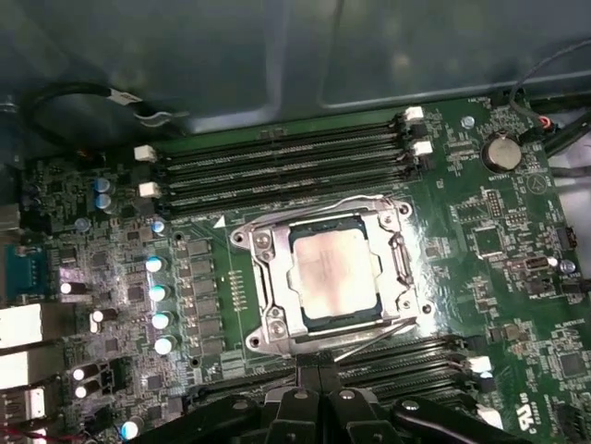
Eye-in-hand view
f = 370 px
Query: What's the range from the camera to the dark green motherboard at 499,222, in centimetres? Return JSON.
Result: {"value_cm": 21.1}
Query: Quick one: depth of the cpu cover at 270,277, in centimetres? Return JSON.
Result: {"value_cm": 19.4}
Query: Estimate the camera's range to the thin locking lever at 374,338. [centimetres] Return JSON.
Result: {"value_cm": 19.3}
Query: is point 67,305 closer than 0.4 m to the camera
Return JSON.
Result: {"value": true}
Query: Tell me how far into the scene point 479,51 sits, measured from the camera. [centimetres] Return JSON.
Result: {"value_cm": 18.1}
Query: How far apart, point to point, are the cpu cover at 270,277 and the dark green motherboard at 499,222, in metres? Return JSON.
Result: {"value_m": 0.136}
